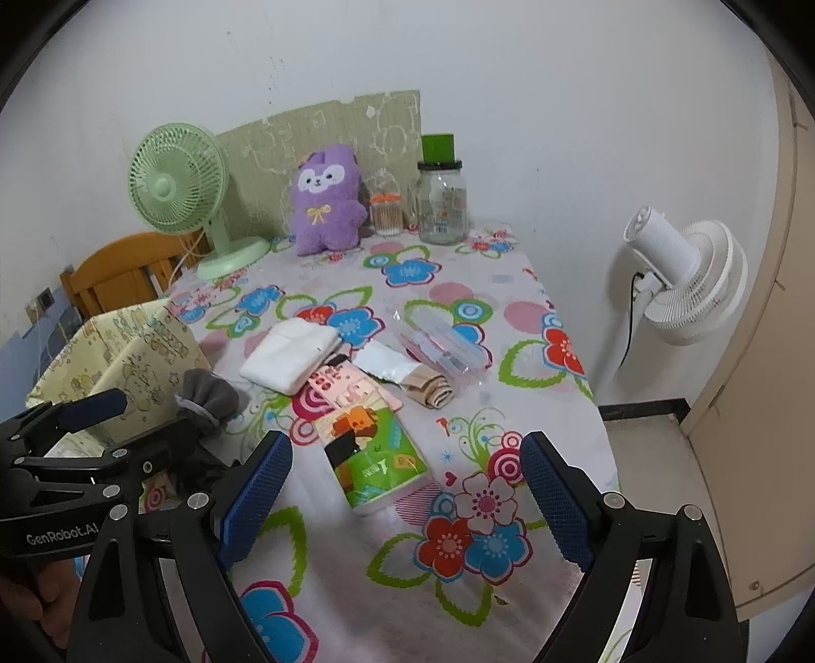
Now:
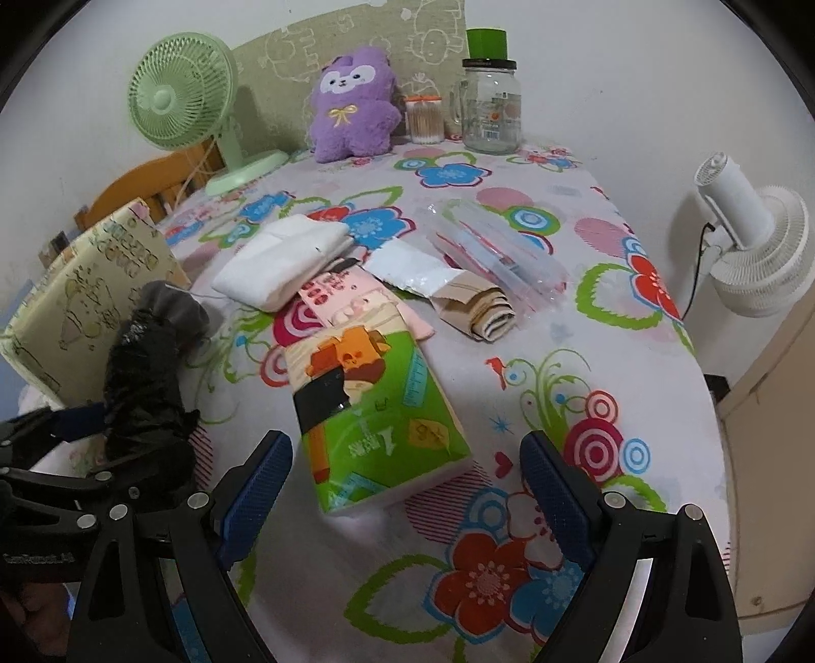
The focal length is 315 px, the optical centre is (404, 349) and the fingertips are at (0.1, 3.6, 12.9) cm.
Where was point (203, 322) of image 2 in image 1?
[237, 402]
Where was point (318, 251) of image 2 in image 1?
[319, 350]
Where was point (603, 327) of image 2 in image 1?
[517, 389]
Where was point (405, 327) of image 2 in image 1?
[386, 404]
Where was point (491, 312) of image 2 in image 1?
[437, 390]
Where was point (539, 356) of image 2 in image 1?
[470, 414]
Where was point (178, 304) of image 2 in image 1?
[218, 388]
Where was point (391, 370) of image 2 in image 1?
[381, 429]
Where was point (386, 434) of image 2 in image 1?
[382, 463]
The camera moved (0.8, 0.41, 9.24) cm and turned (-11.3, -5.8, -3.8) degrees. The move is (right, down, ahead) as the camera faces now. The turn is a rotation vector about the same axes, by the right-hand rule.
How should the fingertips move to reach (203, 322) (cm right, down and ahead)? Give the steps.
Same point in image 1: (237, 402)
Lens distortion: too large to triangulate
Depth ≈ 17.6 cm
Right of the camera ≈ -13.3 cm
Down from the camera ≈ -1.8 cm
Offset = (right, down, depth) - fingertips = (-13.3, -1.8, 17.6) - (0.1, 3.6, 12.9) = (-13.4, -5.4, 4.7) cm
Between the fingers? no
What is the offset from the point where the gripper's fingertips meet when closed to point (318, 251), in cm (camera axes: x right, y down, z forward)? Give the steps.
Same point in image 1: (319, 350)
Lens distortion: too large to triangulate
Depth ≈ 19.1 cm
Right of the camera ≈ -5.6 cm
Down from the camera ≈ -6.3 cm
Offset = (right, down, depth) - fingertips = (-5.6, -6.3, 19.1) - (0.1, 3.6, 12.9) = (-5.7, -9.9, 6.2) cm
Between the fingers? no
